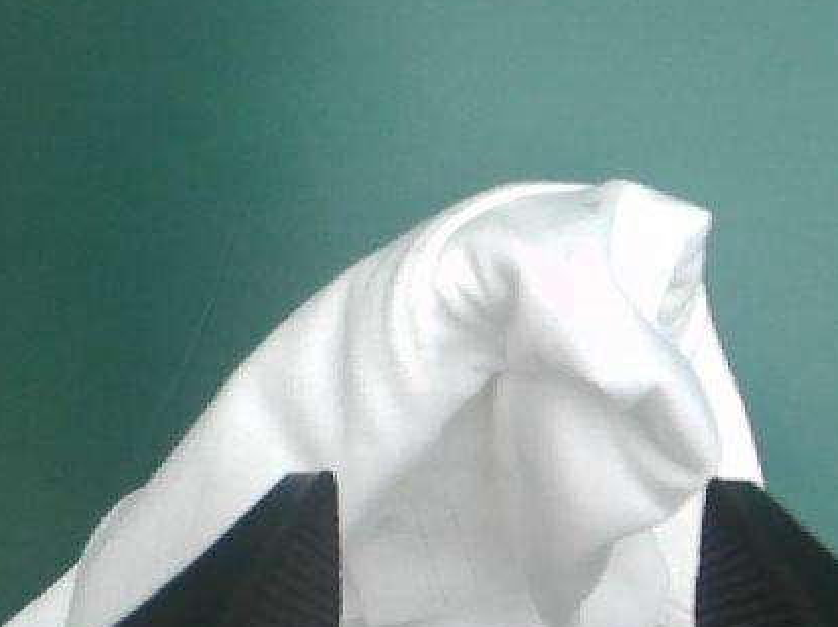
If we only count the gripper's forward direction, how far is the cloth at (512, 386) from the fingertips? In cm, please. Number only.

2.7

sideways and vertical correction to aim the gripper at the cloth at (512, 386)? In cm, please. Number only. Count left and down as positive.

0.1, -0.8

